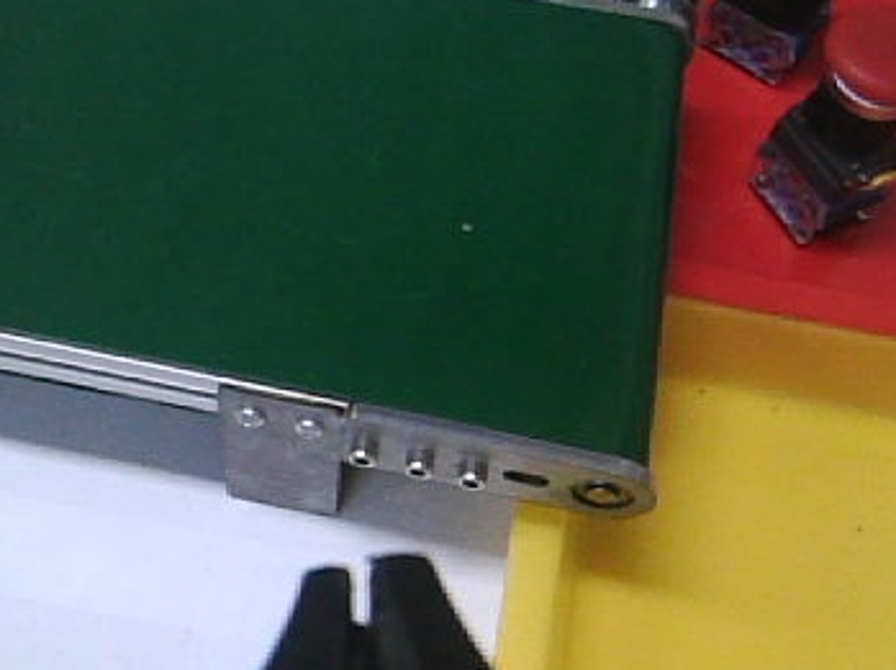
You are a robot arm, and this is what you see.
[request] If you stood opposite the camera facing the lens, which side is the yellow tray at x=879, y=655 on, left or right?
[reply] left
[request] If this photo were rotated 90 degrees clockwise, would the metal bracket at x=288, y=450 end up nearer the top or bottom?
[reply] top
